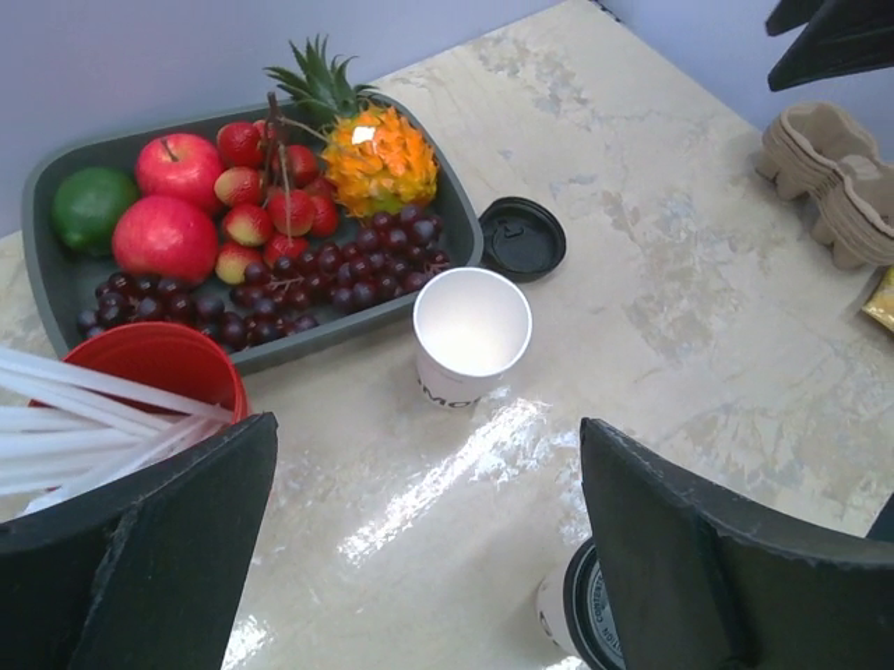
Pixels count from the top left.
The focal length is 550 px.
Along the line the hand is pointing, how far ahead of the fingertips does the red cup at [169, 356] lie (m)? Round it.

roughly 0.14m

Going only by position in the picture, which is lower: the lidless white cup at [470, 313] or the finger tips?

the finger tips

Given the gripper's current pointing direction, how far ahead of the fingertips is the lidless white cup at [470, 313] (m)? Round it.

roughly 0.21m

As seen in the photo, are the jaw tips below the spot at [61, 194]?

yes

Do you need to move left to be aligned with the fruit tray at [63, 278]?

yes

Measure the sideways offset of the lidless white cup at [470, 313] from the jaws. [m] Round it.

right by 0.02m

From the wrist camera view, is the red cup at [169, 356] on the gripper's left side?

yes

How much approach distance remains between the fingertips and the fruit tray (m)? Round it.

roughly 0.25m

